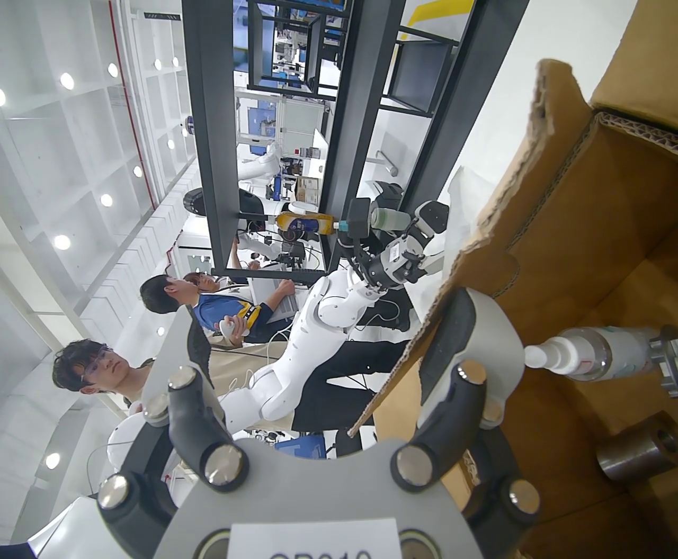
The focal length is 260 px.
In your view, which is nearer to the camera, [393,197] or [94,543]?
[94,543]

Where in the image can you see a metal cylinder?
(636, 450)

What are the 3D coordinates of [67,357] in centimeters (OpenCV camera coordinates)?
(-92.1, 27.0, 84.6)

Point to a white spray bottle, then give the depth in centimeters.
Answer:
(583,350), 15.8 centimeters

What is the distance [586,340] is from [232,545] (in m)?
0.223

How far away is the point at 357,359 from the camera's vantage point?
1074 millimetres

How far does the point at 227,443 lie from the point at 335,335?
1.437 feet

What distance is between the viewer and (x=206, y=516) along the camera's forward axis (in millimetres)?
50

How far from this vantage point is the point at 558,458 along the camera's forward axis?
205 mm

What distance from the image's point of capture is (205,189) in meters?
0.572

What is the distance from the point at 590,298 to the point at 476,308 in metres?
0.227

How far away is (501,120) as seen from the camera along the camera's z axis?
0.361 meters

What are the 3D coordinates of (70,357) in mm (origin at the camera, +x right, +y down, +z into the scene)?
(-912, 268, 848)

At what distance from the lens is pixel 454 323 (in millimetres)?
90

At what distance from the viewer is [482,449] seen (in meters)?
0.076

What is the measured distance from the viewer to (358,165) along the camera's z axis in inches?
22.79

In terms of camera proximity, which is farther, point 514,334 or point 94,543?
point 94,543

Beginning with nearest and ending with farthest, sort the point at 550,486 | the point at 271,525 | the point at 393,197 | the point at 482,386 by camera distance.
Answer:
the point at 271,525 < the point at 482,386 < the point at 550,486 < the point at 393,197

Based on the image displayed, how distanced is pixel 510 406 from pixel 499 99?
0.422 m
